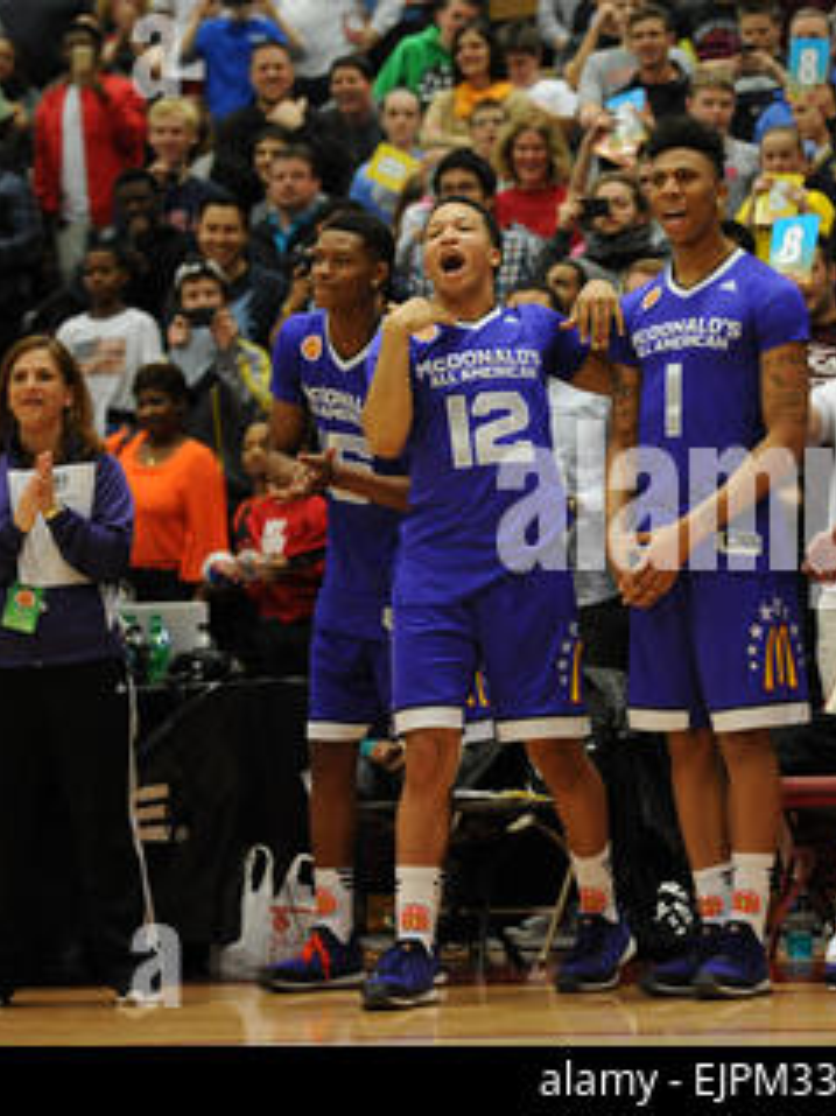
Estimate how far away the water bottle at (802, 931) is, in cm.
1858.1
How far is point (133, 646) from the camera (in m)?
18.892
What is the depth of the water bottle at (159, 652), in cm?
1892.3
